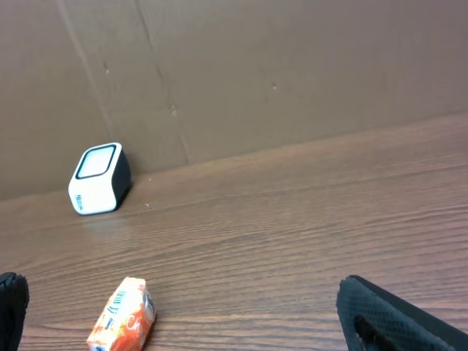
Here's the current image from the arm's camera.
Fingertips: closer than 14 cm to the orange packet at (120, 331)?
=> No
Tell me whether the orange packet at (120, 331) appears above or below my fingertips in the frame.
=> Below
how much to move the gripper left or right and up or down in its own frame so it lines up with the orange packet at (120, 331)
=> Left by 5.9 cm, then down by 16.5 cm
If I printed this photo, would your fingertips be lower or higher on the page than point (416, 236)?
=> Lower
